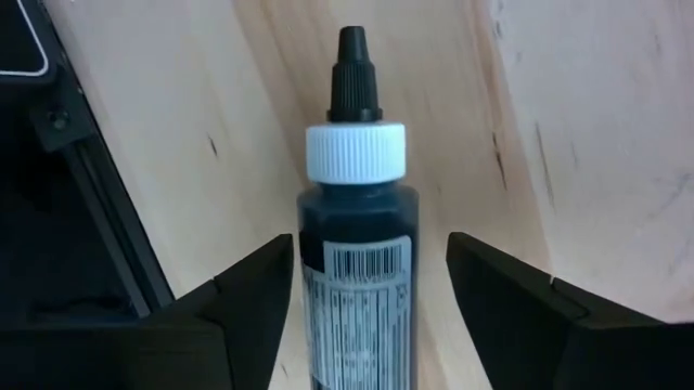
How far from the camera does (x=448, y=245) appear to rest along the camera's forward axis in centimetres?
10.4

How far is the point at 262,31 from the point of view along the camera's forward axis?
0.112 metres

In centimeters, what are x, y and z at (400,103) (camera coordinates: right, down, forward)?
(1.7, -2.8, 11.0)

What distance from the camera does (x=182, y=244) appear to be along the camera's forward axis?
0.134m

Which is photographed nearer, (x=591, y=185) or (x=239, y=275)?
(x=239, y=275)

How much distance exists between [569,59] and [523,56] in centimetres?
1.3

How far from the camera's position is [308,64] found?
0.366ft

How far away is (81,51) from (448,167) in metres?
0.135

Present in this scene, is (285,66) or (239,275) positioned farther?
(285,66)

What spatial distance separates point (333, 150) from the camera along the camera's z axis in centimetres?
8.6

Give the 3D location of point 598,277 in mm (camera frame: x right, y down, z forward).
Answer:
(82, 28, 113)

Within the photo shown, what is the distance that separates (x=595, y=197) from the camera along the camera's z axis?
0.107 metres

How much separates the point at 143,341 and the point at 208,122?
9.5 cm

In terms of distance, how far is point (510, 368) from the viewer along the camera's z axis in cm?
7.4

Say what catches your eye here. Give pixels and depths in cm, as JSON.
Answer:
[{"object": "dark bottle", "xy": [356, 293], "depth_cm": 9.0}]

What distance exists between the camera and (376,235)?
87mm

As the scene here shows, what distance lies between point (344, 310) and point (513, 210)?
6.3 cm
